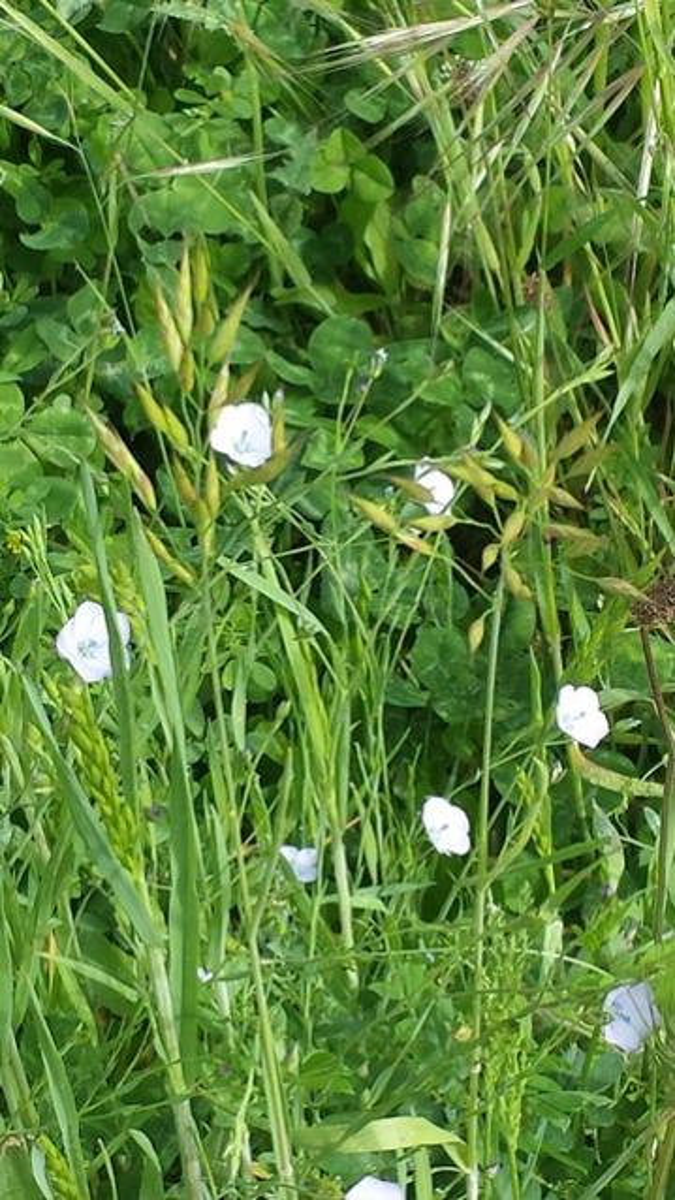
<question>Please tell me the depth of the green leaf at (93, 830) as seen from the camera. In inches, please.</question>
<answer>Around 25.6 in.</answer>
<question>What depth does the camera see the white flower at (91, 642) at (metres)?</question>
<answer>Around 0.753 m.</answer>
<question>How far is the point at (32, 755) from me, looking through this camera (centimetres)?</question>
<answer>Around 75.2 cm.</answer>
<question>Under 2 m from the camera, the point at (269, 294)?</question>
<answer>Yes.</answer>
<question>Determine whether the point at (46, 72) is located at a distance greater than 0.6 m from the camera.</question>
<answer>Yes.</answer>
